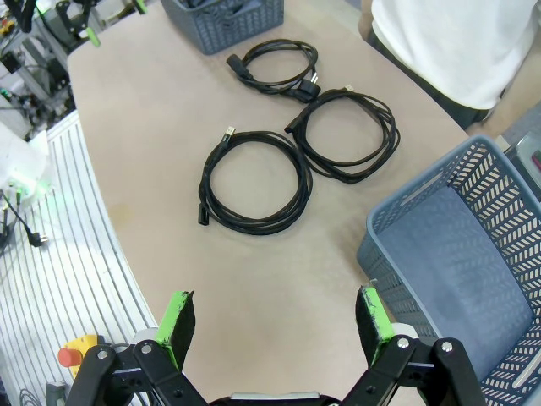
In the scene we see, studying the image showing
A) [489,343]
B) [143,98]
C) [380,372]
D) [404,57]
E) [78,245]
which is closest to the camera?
[380,372]

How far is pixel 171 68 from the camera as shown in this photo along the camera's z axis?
57.7 centimetres

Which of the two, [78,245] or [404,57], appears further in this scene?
[78,245]

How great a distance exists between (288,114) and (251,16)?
245mm

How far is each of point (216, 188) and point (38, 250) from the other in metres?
0.538

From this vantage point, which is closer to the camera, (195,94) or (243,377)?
(243,377)

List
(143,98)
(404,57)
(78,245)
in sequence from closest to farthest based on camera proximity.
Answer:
(404,57), (143,98), (78,245)

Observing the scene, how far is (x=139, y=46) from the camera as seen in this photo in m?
0.622

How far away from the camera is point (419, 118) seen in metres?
0.483

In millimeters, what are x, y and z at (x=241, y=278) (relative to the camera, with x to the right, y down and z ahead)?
(-40, 95, 410)

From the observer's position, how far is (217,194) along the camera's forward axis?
0.459m

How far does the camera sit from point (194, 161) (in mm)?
485

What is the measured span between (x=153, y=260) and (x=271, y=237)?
180 mm

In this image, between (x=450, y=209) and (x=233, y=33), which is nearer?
(x=450, y=209)

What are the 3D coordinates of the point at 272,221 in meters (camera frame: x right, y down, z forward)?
(0.002, 0.017, 0.424)

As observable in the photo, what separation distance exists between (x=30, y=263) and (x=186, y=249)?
1.711ft

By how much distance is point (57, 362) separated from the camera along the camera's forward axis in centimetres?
50.5

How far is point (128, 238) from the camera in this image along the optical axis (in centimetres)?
44.7

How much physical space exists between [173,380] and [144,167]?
468 mm

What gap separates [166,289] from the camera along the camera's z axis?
41.2 cm

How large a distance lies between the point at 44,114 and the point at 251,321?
1.978m

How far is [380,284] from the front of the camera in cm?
35.6

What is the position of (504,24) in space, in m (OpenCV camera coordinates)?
(0.357, -0.283, 0.307)
